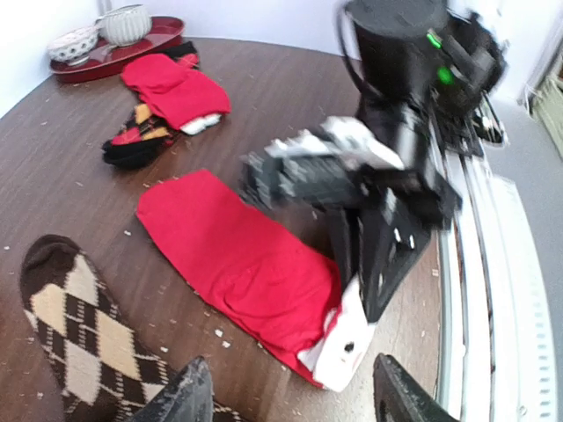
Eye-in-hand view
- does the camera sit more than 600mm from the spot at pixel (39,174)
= No
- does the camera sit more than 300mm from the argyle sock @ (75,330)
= No
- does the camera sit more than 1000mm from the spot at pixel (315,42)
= No
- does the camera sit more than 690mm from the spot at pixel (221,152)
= No
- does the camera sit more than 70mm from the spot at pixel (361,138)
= Yes
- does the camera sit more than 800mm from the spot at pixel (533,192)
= No
